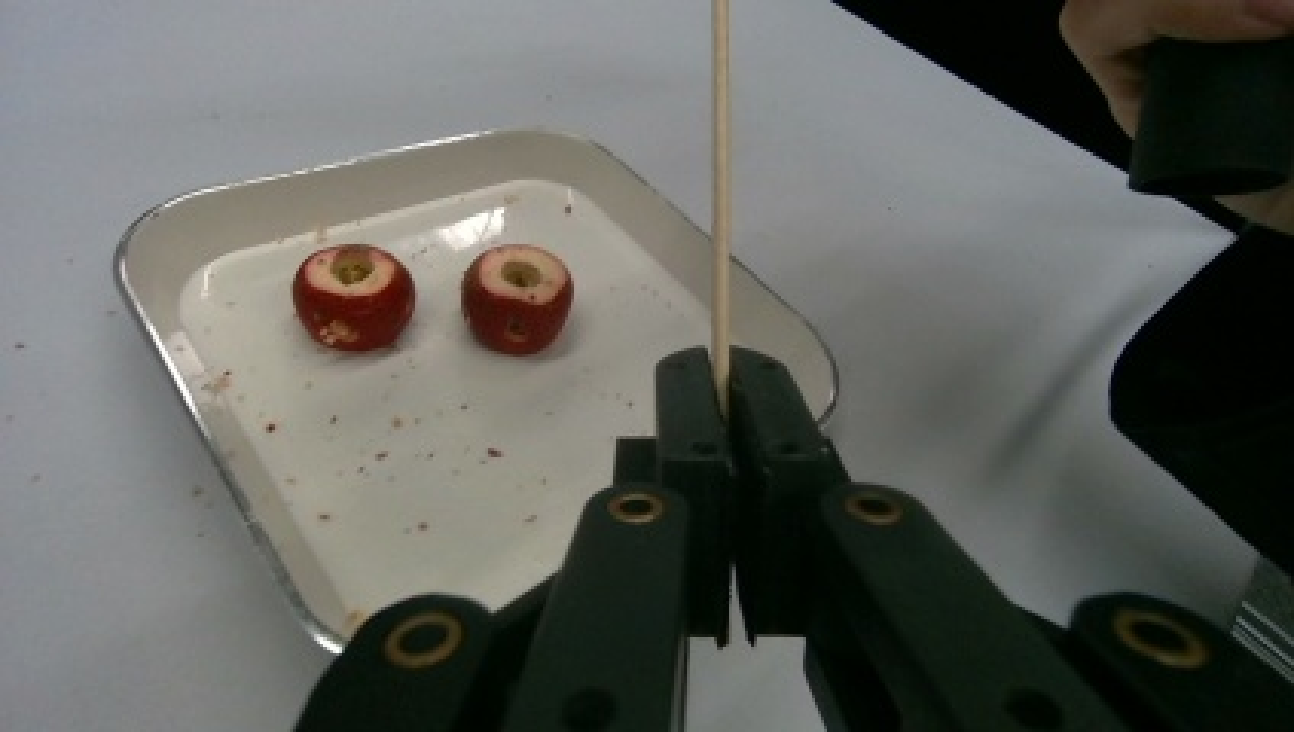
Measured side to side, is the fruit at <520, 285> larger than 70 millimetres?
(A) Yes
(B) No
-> B
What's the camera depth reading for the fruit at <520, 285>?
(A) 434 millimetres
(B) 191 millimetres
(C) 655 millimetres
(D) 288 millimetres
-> B
